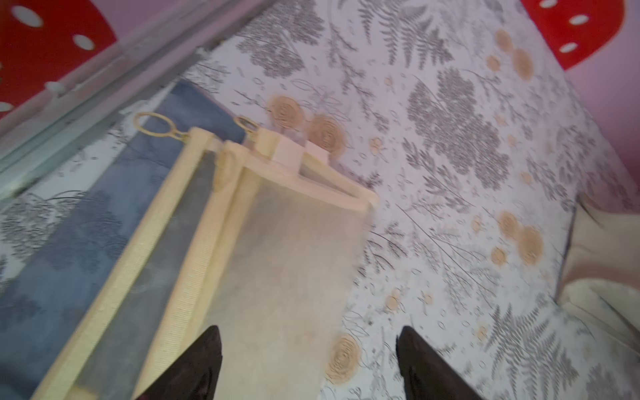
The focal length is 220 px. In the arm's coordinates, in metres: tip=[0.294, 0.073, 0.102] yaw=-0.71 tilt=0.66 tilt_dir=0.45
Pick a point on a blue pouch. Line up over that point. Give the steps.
Blue pouch: pixel (86, 225)
Going straight down, the gripper lands at: (279, 288)
Error right in the picture ≈ -0.129 m
Error up in the picture ≈ 0.046 m
Picture right, in the arm's axes = (cos(yaw), sin(yaw)) = (cos(-0.71), sin(-0.71)) = (0.758, -0.652)
Picture up, in the arm's axes = (-sin(yaw), cos(yaw)) = (0.652, 0.758)
Move = error right × picture right + error up × picture up = -0.129 × (0.758, -0.652) + 0.046 × (0.652, 0.758) = (-0.068, 0.119) m
New position = tip + move = (0.294, 0.073) + (-0.068, 0.119) = (0.226, 0.192) m
Distance to move = √((-0.068)² + 0.119²) = 0.137 m
Lined up already (within 0.02 m)? 0.137 ≥ 0.02, so no
